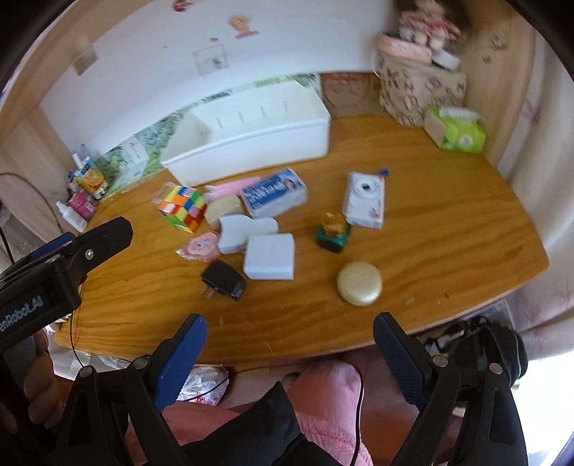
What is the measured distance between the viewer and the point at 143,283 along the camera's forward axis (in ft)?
1.03

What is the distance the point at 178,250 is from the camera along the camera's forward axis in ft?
1.05

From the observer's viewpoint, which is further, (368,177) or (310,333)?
(368,177)

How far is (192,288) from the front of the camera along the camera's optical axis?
11.50 inches

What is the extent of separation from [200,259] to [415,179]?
37.3 centimetres

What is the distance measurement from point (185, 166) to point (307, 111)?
32.9 centimetres

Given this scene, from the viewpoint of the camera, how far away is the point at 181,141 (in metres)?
0.43

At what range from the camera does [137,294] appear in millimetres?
304

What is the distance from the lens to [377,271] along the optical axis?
0.24m

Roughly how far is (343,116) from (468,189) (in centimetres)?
32.7

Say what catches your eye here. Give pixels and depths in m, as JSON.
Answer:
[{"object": "black plug", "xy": [223, 281], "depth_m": 0.263}, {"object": "blue-white box", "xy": [275, 193], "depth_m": 0.315}, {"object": "gold round compact", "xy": [359, 284], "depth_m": 0.234}, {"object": "empty white bin", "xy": [251, 143], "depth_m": 0.346}, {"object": "white square adapter", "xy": [270, 257], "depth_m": 0.264}, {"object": "colour cube", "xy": [182, 208], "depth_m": 0.311}]

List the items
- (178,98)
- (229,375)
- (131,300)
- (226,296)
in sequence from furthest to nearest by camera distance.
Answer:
(229,375)
(178,98)
(131,300)
(226,296)

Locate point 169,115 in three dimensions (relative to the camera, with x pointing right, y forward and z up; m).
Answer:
(-0.308, 0.470, 0.318)

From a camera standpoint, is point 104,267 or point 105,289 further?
point 104,267

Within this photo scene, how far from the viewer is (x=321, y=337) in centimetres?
22.7

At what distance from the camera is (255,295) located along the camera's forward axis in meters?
0.27

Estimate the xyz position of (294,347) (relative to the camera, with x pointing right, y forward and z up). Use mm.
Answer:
(9, 226, -128)

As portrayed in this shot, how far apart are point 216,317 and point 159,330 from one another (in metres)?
0.10
